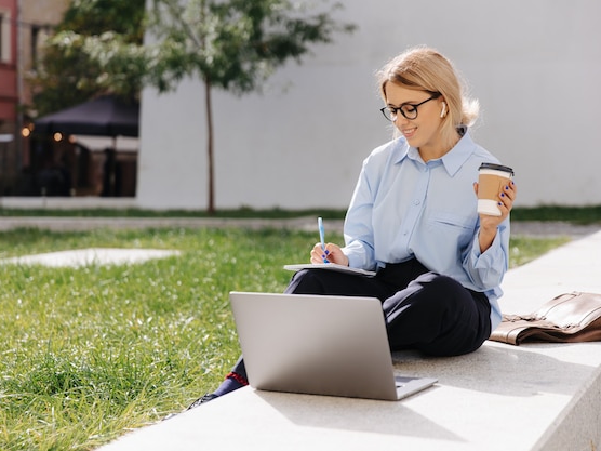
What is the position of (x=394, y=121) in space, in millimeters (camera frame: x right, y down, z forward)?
(310, -344, 3536)

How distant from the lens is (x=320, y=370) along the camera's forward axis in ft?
9.48

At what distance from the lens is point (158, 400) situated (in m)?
3.61

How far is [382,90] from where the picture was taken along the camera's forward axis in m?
3.57

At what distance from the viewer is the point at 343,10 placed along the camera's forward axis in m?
18.7

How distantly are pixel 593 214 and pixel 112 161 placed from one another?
16080 mm

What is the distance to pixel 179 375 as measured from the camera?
406 cm

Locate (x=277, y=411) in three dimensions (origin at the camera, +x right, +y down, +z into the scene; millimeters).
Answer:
(-60, 482, 2761)

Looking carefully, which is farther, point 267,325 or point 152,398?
point 152,398

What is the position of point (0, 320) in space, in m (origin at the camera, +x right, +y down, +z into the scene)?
(-1.53, 0.49, 5.44)

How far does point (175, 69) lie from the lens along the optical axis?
639 inches

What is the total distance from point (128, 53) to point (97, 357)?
508 inches

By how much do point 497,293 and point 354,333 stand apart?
3.52 feet

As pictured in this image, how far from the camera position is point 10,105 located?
29443 mm

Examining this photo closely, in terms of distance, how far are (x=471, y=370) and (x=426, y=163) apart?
30.7 inches

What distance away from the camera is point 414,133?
11.6ft

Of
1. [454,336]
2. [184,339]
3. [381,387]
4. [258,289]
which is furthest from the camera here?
[258,289]

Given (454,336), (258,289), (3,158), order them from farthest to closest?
(3,158) → (258,289) → (454,336)

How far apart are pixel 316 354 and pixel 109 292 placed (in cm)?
368

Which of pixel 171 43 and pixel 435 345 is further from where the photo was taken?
pixel 171 43

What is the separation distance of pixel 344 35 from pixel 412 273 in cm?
1574

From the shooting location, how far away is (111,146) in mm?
27722

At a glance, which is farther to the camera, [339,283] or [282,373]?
[339,283]
